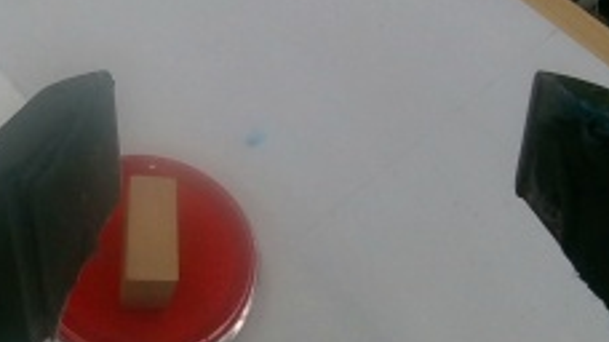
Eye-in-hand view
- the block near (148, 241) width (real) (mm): 15
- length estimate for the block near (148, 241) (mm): 38
